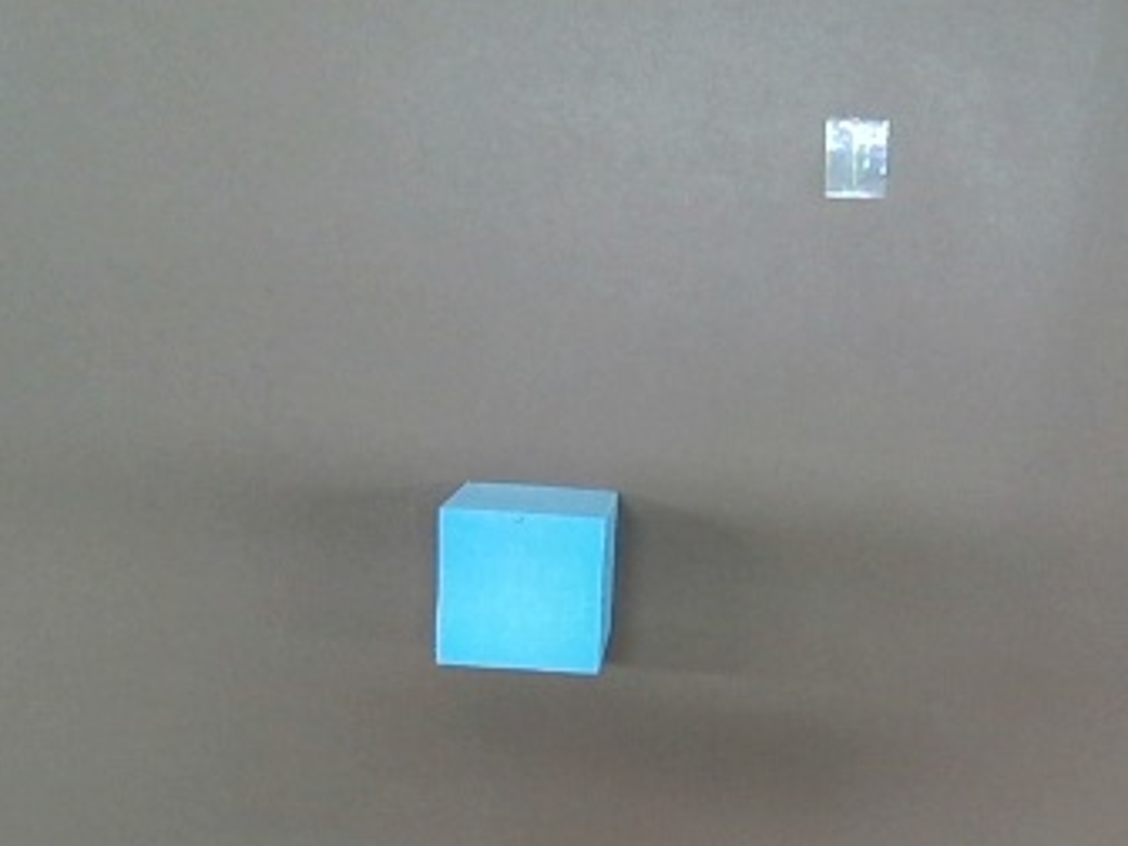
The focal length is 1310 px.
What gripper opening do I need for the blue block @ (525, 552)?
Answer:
6.3 cm, roughly.
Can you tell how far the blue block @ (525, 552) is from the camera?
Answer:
Roughly 48.0 cm.
